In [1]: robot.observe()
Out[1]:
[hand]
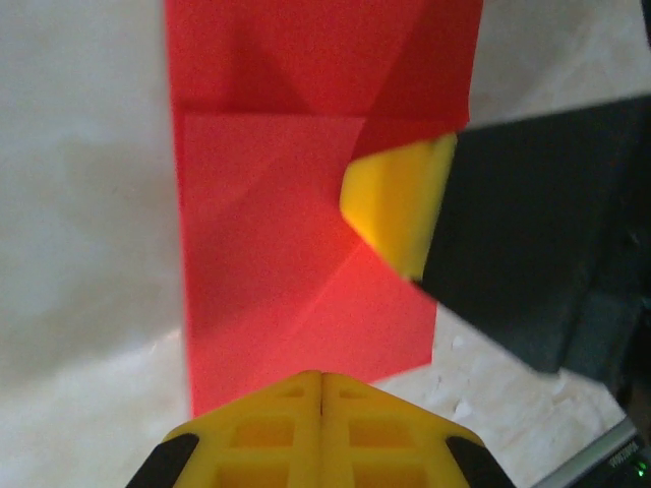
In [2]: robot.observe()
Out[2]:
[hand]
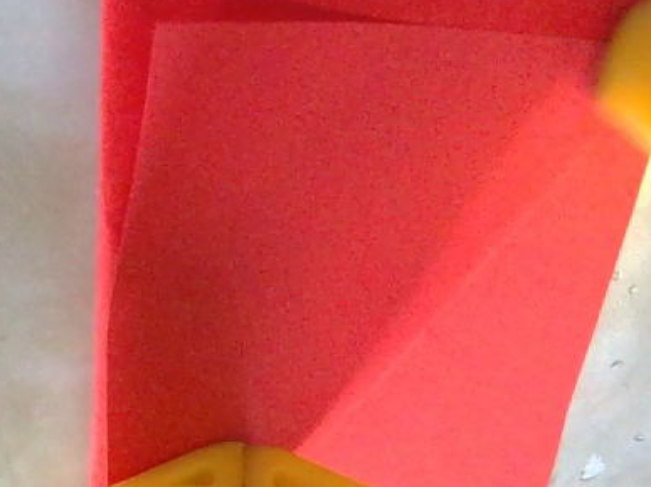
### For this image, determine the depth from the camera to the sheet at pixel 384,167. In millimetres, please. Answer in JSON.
{"value_mm": 87}

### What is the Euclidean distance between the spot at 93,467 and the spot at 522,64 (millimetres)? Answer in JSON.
{"value_mm": 78}

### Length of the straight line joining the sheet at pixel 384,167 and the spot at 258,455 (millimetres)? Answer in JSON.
{"value_mm": 41}

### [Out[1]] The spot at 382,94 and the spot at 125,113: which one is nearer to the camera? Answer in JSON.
{"value": "spot at 125,113"}

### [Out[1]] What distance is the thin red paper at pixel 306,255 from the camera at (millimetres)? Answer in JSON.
{"value_mm": 120}

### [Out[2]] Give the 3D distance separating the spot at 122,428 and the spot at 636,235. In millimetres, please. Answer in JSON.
{"value_mm": 99}

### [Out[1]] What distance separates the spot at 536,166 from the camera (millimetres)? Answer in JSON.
{"value_mm": 77}

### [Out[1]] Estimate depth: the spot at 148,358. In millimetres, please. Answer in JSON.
{"value_mm": 105}

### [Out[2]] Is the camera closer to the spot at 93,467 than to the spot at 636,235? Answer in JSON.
{"value": true}

